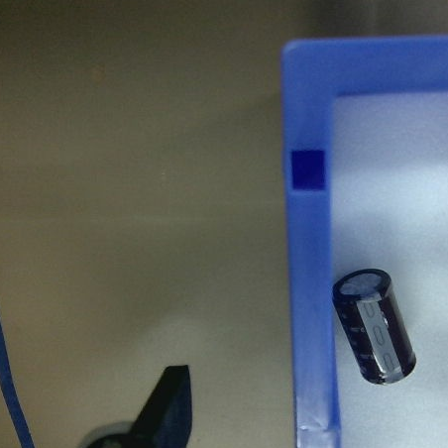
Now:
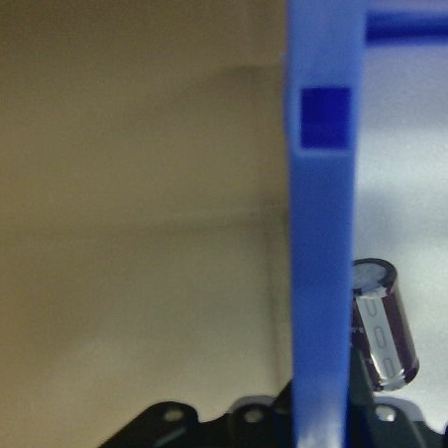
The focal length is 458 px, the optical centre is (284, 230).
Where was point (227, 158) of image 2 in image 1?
hidden
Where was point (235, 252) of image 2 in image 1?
hidden
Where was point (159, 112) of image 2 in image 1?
[267, 118]
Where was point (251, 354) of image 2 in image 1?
hidden
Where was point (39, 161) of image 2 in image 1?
[152, 158]
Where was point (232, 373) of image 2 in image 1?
hidden
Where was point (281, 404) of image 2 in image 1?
on the gripper
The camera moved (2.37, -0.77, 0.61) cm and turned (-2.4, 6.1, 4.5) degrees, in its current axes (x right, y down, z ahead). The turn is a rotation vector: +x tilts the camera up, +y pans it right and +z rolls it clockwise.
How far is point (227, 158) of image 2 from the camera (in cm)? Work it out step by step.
In image 1: hidden, so can't triangulate
Depth ≈ 24.0 cm
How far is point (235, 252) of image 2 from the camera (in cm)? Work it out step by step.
In image 1: hidden, so can't triangulate
Depth ≈ 26.1 cm
